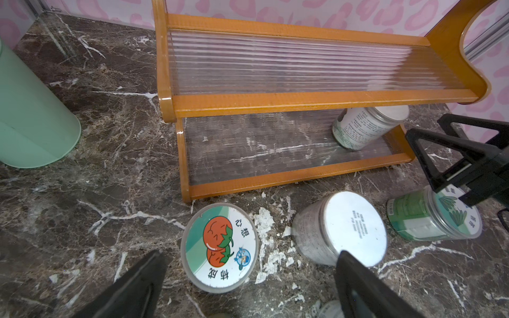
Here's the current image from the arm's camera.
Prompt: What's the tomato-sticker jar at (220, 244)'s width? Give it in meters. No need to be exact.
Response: ~0.08 m

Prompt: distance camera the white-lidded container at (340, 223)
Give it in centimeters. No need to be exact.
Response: ~21 cm

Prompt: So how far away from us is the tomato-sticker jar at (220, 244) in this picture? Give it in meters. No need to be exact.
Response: ~0.19 m

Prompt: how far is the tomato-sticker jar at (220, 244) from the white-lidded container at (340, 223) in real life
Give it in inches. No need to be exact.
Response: ~6 in

